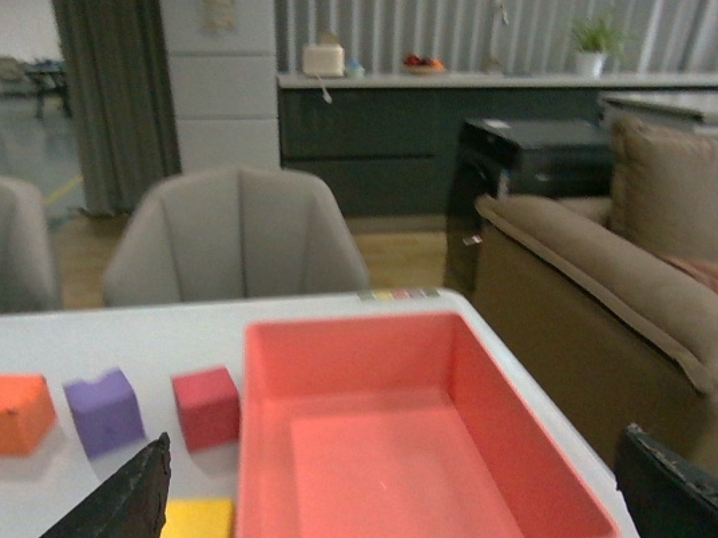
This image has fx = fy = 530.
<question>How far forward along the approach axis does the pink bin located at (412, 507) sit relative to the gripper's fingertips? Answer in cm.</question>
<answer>about 26.7 centimetres</answer>
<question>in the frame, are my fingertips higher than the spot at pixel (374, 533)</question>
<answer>yes</answer>
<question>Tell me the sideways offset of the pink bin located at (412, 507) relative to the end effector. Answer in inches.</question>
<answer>2.8 inches to the right</answer>
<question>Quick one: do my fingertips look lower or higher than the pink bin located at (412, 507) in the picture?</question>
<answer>higher</answer>
